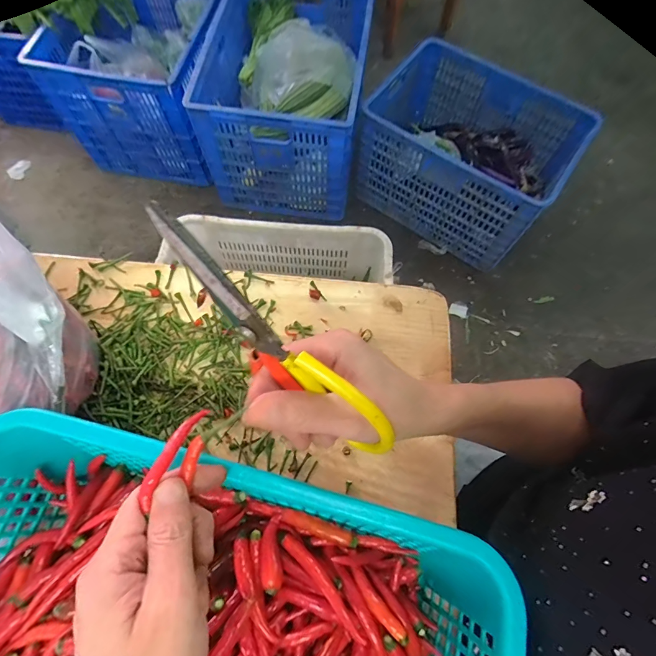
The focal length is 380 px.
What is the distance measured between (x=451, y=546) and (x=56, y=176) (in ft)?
5.867

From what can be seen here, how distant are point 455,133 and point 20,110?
5.599ft

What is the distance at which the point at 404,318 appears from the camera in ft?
1.379

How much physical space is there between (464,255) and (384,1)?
1.175m

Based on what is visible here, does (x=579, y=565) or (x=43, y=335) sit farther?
(x=43, y=335)

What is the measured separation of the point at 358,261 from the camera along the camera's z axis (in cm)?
110.9

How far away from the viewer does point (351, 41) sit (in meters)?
1.337

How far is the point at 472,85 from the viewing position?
1240mm

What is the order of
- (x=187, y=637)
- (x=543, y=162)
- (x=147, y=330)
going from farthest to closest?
1. (x=543, y=162)
2. (x=147, y=330)
3. (x=187, y=637)

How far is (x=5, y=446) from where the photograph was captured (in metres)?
0.270

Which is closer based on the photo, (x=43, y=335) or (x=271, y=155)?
(x=43, y=335)

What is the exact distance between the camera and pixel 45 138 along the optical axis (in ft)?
5.137

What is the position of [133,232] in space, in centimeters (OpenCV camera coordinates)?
(-70.5, -34.9, 136.6)

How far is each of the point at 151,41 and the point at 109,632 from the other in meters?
1.941

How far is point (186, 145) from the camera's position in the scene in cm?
125.5

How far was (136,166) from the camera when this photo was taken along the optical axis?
1407 mm

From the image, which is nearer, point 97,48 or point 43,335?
point 43,335

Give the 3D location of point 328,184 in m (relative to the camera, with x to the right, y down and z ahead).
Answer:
(0.003, -0.474, 1.245)

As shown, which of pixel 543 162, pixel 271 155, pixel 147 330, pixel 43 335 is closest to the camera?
pixel 43 335

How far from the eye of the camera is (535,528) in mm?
279

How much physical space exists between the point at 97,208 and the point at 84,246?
149mm

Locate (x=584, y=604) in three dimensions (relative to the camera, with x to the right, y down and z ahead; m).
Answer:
(0.146, 0.157, 0.214)

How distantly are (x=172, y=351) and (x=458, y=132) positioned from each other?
144.0 centimetres
